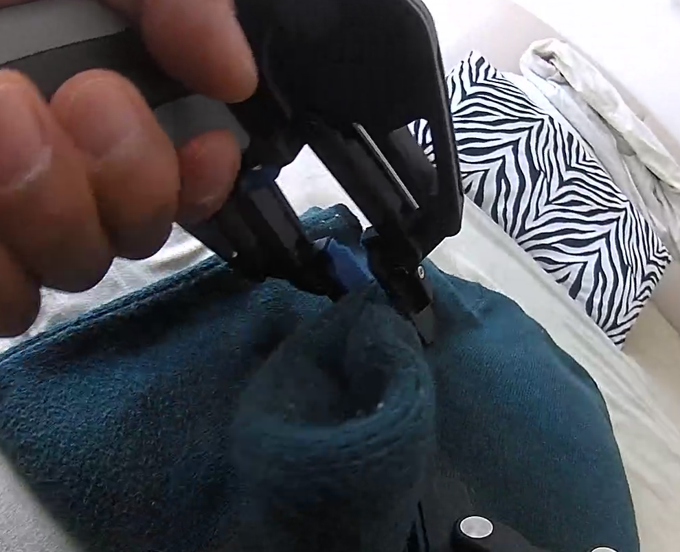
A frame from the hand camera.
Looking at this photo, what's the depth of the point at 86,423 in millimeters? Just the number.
109
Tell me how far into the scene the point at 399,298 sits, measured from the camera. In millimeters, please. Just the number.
164
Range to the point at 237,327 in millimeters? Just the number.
160
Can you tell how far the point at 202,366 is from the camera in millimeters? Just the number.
141
